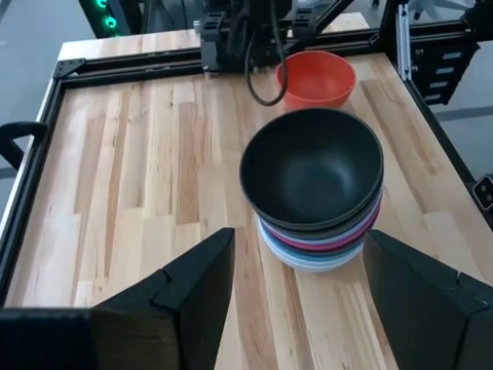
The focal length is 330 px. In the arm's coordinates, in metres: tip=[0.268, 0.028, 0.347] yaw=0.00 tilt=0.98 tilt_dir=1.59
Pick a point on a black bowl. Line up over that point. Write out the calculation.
Black bowl: at (310, 171)
Where the gripper would land: below the image
Gap right in the image ≈ 0.024 m
Gap up in the image ≈ 0.203 m
Image right, in the arm's axes = (cos(yaw), sin(yaw)) = (cos(0.00), sin(0.00)) = (1.000, 0.000)
Image up, in the arm's axes = (-sin(yaw), cos(yaw)) = (0.000, 1.000)
Move = gap right * image right + gap up * image up = 0.024 * (1.000, 0.000) + 0.203 * (0.000, 1.000) = (0.024, 0.203) m
Goal = tip + move = (0.268, 0.028) + (0.024, 0.203) = (0.292, 0.231) m
Length of the move = sqrt(0.024^2 + 0.203^2) = 0.204 m
Already lined up (within 0.02 m)? 0.204 >= 0.02, so no
